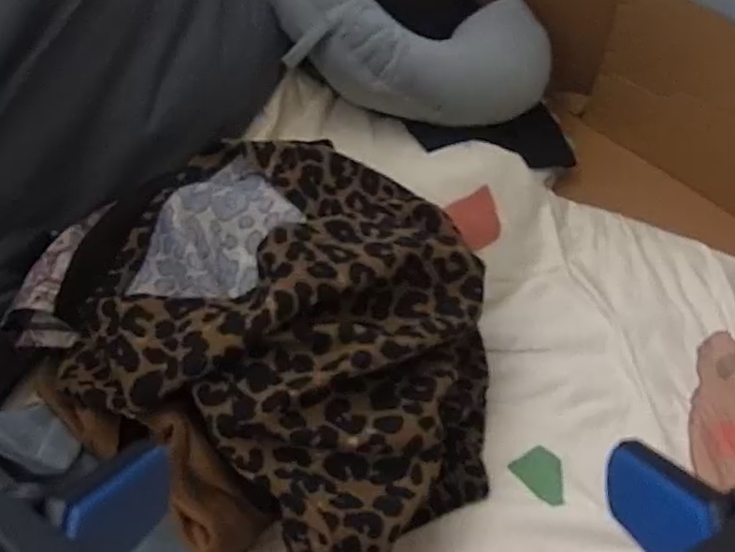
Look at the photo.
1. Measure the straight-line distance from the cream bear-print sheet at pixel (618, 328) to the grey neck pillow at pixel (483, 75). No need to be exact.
Approximately 0.27 m.
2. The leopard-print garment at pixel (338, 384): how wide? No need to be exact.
Approximately 0.35 m.
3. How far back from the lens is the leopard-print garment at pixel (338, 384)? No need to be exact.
Approximately 0.44 m.
